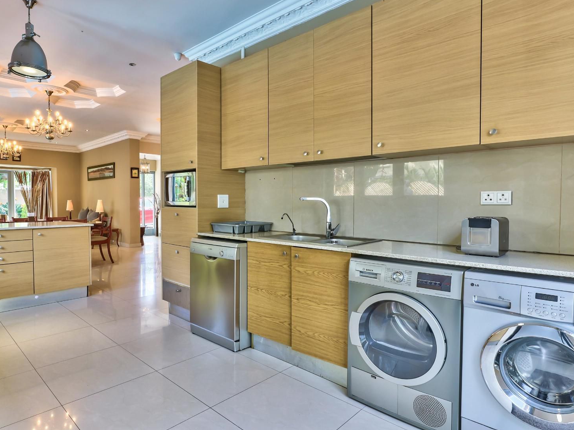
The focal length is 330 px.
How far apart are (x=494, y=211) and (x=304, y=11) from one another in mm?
2122

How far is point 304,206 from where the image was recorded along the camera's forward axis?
9.63 ft

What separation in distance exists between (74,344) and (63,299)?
4.99ft

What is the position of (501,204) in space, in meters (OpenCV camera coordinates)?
(1.27, -0.06, 1.95)

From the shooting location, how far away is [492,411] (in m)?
1.47

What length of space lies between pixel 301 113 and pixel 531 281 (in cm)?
183

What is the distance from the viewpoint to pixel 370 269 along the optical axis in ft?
5.98

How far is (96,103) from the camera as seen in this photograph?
18.9 ft

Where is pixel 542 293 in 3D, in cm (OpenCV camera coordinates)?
(104, 32, 134)

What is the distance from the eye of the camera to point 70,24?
3.11 metres

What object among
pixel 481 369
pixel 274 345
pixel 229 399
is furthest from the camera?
pixel 274 345

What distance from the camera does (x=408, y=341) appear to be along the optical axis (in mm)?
1735

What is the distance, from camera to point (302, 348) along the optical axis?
2.22 metres

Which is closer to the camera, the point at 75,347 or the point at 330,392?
the point at 330,392

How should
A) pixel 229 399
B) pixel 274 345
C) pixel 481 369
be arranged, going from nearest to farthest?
1. pixel 481 369
2. pixel 229 399
3. pixel 274 345

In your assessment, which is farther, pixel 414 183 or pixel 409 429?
pixel 414 183

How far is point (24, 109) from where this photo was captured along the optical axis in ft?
20.1

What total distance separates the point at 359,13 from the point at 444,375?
2.22 meters

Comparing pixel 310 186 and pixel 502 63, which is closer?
pixel 502 63

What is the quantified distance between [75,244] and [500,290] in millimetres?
4320

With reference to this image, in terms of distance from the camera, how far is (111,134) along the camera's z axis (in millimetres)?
8285

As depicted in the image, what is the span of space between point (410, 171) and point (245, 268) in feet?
4.68

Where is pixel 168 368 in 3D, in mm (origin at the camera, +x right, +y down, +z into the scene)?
(-826, 1075, 2315)
